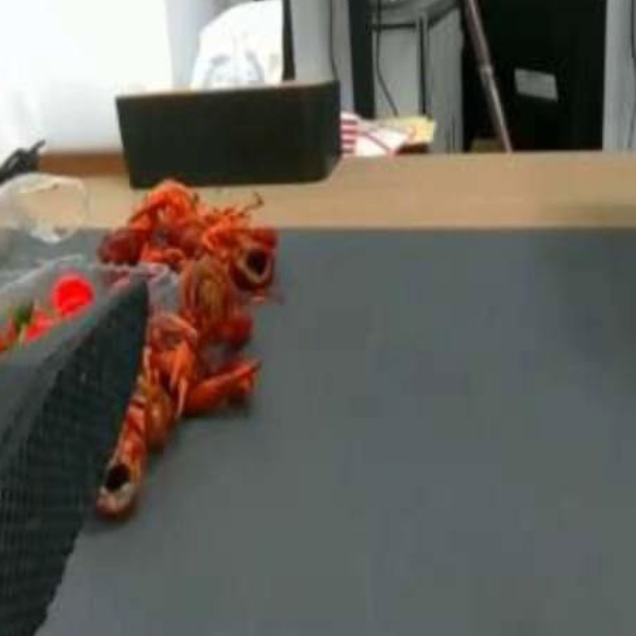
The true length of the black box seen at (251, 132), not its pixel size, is 243 millimeters.
